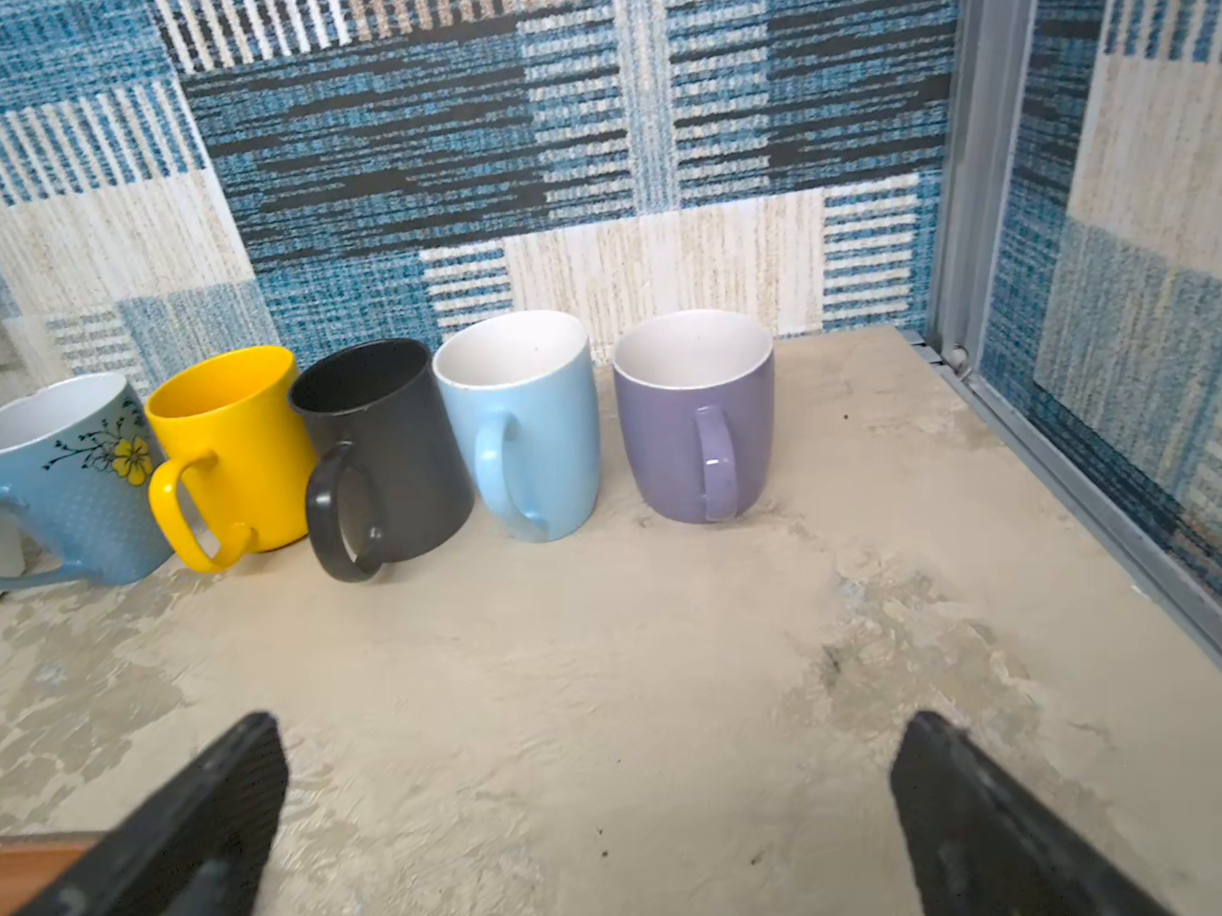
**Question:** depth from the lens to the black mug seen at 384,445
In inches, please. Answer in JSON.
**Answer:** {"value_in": 12.8}

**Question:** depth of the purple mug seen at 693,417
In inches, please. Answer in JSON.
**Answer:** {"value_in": 12.0}

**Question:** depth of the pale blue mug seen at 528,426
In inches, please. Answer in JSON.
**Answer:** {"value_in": 12.0}

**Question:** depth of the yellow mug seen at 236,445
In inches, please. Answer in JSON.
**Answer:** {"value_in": 13.6}

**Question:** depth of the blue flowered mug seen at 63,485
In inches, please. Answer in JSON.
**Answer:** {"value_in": 13.3}

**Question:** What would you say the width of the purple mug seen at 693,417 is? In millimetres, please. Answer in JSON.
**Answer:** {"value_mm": 79}

